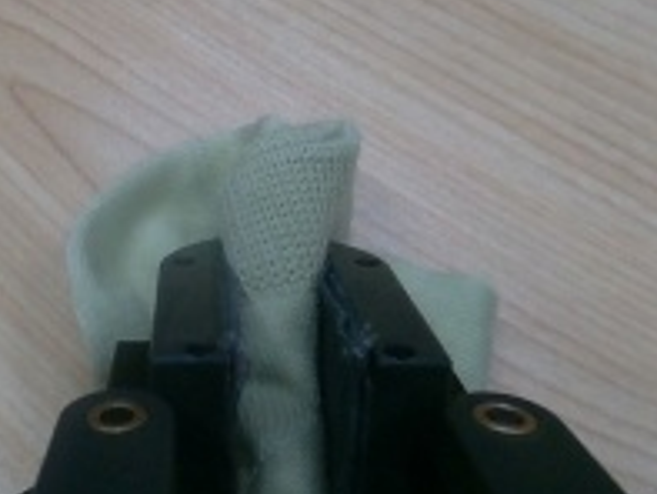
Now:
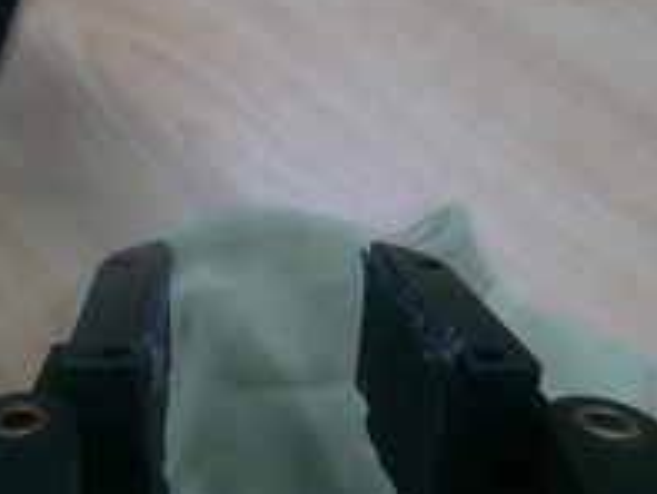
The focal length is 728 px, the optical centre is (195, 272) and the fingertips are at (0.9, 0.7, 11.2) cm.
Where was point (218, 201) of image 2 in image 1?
[54, 166]
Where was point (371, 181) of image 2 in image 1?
[232, 125]
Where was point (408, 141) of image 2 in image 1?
[271, 76]
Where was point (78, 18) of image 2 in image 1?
out of view
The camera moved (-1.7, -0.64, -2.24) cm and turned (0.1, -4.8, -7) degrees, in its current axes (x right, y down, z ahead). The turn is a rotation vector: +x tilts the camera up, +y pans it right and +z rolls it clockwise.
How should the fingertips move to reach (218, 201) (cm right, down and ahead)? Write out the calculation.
In image 1: (54, 166)
Lens distortion: small
Corrected for the turn = (54, 166) rotated by (-0.1, 4.8, 7) degrees = (130, 156)
Parallax in x = 130 − 218 = -88 px
Pixels from centre = 130 − 195 = -65 px
Depth = (focal length × move right − pixels from centre × move ahead) / parallax = (728 × (-1.7) − (-65) × (-2.24)) / (-88) = (-1237.6 − 145.6) / (-88) = -1383.2 / (-88) = 15.7 cm
Right of the camera = (x − centre x) × depth / focal length = (218 − 195) × 15.7 / 728 = 0.5 cm
Down from the camera = (y − centre y) × depth / focal length = (201 − 272) × 15.7 / 728 = -1.5 cm
Offset = (right, down, depth) − fingertips = (0.5, -1.5, 15.7) − (0.9, 0.7, 11.2) = (-0.4, -2.2, 4.5) cm
Is that point where the fingertips would close? no
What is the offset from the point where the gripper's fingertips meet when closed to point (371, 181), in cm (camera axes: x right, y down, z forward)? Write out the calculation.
In image 1: (232, 125)
Lens distortion: small
Corrected for the turn = (232, 125) rotated by (-0.1, 4.8, 7) degrees = (311, 134)
Parallax in x = 311 − 371 = -60 px
Pixels from centre = 311 − 195 = 116 px
Depth = (focal length × move right − pixels from centre × move ahead) / parallax = (728 × (-1.7) − 116 × (-2.24)) / (-60) = (-1237.6 − (-259.84)) / (-60) = -977.76 / (-60) = 16.3 cm
Right of the camera = (x − centre x) × depth / focal length = (371 − 195) × 16.3 / 728 = 3.9 cm
Down from the camera = (y − centre y) × depth / focal length = (181 − 272) × 16.3 / 728 = -2.0 cm
Offset = (right, down, depth) − fingertips = (3.9, -2.0, 16.3) − (0.9, 0.7, 11.2) = (3.0, -2.7, 5.1) cm
Is that point where the fingertips would close? no
